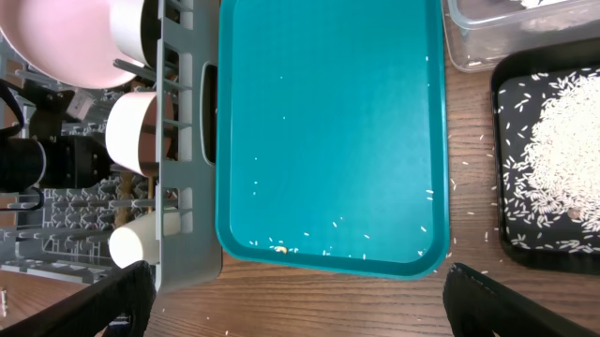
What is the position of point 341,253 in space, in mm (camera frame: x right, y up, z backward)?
(53, -103, -364)

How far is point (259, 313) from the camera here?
416 mm

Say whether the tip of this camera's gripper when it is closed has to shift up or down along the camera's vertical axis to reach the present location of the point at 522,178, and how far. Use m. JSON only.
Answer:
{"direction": "up", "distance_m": 0.024}

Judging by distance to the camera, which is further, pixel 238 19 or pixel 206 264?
pixel 238 19

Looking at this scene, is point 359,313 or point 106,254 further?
point 106,254

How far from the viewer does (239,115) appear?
0.446 metres

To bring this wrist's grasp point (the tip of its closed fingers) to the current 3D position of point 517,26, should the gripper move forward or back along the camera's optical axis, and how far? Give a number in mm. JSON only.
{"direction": "forward", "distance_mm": 137}

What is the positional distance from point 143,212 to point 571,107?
0.566 meters

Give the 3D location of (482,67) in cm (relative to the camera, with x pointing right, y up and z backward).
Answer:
(18.7, 10.1, -30.5)

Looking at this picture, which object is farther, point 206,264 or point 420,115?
point 206,264

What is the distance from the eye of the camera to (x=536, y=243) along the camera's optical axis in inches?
10.97

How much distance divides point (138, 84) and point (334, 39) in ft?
1.119

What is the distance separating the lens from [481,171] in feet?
1.000

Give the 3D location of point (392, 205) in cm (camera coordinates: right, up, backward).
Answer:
(10.6, -4.3, -34.0)

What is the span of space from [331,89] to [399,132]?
102mm

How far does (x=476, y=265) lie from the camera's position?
11.88 inches

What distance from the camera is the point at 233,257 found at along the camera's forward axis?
44.1 centimetres

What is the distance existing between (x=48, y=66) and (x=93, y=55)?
0.061 meters

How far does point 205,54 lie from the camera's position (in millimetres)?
448

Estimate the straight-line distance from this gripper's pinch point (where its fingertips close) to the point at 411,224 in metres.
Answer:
0.267

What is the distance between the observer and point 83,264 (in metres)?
0.529

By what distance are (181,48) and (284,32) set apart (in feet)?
0.469

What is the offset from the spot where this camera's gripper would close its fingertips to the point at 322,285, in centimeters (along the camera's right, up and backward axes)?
(3.1, -11.3, -28.2)

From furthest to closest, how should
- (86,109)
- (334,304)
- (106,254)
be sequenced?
(106,254), (86,109), (334,304)

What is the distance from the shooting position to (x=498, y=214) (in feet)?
0.969

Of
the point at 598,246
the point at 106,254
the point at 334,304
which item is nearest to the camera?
the point at 598,246

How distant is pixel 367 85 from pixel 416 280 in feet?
0.745
